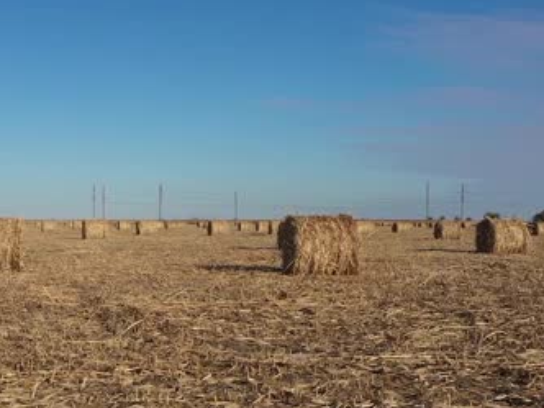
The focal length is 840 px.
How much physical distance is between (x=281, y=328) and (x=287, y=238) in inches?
320

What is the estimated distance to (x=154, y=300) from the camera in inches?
417

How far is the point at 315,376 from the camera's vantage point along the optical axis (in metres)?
6.08

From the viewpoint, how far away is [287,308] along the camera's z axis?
10102 millimetres

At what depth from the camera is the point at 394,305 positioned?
34.2 ft

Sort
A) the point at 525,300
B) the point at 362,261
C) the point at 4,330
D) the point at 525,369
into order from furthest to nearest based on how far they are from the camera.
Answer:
the point at 362,261 → the point at 525,300 → the point at 4,330 → the point at 525,369

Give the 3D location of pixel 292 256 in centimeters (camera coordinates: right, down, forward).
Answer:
(39, 101, 1617)

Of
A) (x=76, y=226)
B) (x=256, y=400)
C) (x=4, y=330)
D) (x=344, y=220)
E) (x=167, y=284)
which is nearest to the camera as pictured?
(x=256, y=400)

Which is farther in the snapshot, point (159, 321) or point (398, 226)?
point (398, 226)

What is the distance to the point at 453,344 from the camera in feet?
24.4

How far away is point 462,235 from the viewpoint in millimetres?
42050

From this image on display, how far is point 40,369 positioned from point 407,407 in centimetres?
273

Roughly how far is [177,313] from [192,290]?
260 cm

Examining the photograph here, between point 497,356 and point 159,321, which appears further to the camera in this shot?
point 159,321

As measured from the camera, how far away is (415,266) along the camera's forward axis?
59.1 ft

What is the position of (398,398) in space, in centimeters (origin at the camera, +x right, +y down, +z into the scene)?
(81, 124, 540)

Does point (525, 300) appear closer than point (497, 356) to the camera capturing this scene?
No

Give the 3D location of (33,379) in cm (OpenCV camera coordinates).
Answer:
(-168, 124, 581)

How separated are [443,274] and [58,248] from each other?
16472 mm

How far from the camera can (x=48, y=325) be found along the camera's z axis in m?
8.44

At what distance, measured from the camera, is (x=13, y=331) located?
26.0 feet

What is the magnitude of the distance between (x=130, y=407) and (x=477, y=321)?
477 cm

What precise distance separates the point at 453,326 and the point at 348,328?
40.1 inches
